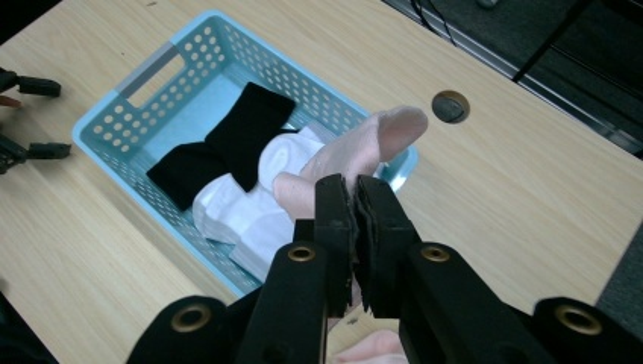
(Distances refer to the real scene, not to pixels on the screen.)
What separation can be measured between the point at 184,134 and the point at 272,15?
0.216m

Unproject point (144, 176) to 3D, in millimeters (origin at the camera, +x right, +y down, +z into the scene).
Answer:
(-216, -6, 403)

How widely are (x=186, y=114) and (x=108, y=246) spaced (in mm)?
183

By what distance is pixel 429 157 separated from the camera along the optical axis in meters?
0.405

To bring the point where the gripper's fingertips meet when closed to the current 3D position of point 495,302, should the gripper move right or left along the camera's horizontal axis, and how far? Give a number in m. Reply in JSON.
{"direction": "right", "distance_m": 0.021}

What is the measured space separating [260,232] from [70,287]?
224 millimetres

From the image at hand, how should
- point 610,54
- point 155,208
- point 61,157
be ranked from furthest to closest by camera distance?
point 610,54 → point 61,157 → point 155,208

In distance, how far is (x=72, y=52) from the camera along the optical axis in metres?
0.467

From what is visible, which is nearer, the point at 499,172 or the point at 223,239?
the point at 223,239

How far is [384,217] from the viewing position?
8.1cm

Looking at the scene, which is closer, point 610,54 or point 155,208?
point 155,208

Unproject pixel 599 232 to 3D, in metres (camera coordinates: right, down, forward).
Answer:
(0.319, 0.059, 0.374)

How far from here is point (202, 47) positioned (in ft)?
1.326

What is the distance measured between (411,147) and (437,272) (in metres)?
0.267

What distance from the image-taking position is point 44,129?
431mm

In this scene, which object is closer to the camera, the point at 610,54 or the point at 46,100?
the point at 46,100

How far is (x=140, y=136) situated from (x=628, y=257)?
1.308 meters

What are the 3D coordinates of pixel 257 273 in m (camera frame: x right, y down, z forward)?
(-0.068, 0.099, 0.353)

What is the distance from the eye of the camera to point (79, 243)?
0.381m

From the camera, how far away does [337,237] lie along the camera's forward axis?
0.078 m

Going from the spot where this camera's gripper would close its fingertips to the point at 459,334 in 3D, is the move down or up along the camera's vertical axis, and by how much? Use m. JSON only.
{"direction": "down", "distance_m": 0.016}

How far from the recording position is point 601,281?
35.8 cm

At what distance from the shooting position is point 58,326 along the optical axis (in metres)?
0.355

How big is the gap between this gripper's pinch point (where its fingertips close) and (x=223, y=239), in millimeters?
285

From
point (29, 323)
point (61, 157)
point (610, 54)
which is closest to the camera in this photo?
point (29, 323)

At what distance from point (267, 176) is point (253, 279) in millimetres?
113

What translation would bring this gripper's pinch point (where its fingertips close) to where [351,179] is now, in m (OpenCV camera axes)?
(0.002, -0.007, 0.011)
